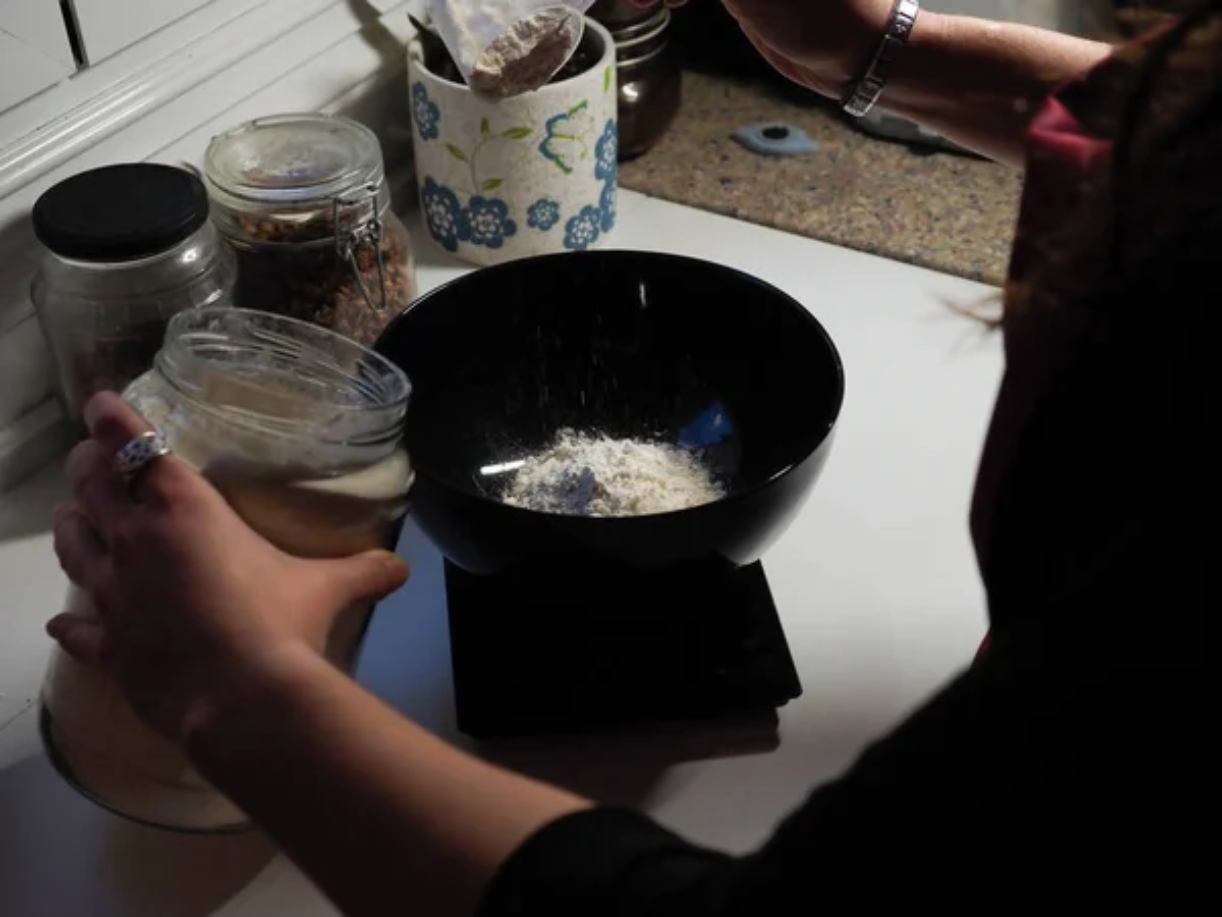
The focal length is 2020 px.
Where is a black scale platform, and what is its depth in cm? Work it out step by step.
Location: (614, 653)
Edges: (455, 657), (785, 644)
Span in pixels = sqrt((785 - 455)^2 + (657 - 644)^2) = 330 px
Actual span: about 16.5 cm
Depth = focal length * actual span / span in pixels = 2020 * 16.5 / 330 = 101.0 cm
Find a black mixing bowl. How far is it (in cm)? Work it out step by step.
Location: (614, 386)
Edges: (410, 410), (842, 398)
Span in pixels = sqrt((842 - 410)^2 + (410 - 398)^2) = 432 px
Actual span: about 24.2 cm
Depth = focal length * actual span / span in pixels = 2020 * 24.2 / 432 = 113.2 cm
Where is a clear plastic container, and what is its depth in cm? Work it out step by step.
Location: (282, 481)
Edges: (110, 807), (326, 335)
Span in pixels = sqrt((326 - 110)^2 + (807 - 335)^2) = 519 px
Actual span: about 23.8 cm
Depth = focal length * actual span / span in pixels = 2020 * 23.8 / 519 = 92.6 cm
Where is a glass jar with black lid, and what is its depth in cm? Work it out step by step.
Location: (121, 272)
Edges: (64, 406), (170, 166)
Span in pixels = sqrt((170 - 64)^2 + (406 - 166)^2) = 262 px
Actual span: about 14.4 cm
Depth = focal length * actual span / span in pixels = 2020 * 14.4 / 262 = 111.0 cm
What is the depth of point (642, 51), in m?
1.447
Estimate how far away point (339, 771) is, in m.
0.820
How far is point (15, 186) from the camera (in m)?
1.137
